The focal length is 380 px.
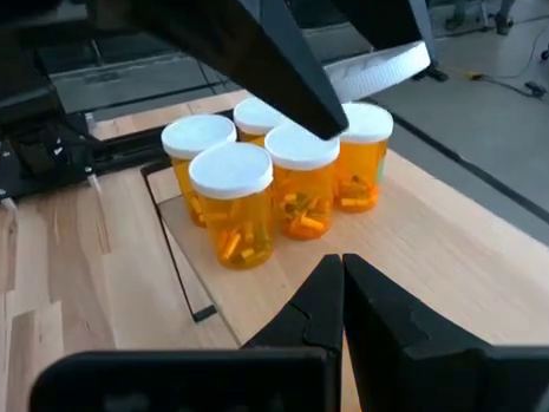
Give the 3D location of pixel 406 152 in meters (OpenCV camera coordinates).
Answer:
(0.724, -0.290, 2.038)

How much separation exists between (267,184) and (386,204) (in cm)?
10.8

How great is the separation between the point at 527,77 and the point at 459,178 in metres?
1.530

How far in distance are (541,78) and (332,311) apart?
339.5 centimetres

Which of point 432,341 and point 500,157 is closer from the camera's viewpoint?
point 432,341

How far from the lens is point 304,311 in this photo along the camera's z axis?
0.070 meters

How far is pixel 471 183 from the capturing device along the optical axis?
1812 mm

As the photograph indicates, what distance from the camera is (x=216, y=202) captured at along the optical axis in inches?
8.02

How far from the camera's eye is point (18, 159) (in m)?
0.556

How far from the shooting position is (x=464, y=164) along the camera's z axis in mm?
1936

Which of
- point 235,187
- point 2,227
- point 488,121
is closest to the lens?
point 235,187

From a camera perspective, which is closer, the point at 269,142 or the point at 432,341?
the point at 432,341

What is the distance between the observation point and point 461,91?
2593 mm

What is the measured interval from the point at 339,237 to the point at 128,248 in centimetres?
30.7

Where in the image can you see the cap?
(379, 63)

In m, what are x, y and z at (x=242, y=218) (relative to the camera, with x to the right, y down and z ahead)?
(-0.017, 0.007, 0.211)

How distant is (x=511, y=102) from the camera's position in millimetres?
2435

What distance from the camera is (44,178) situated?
55.2 centimetres
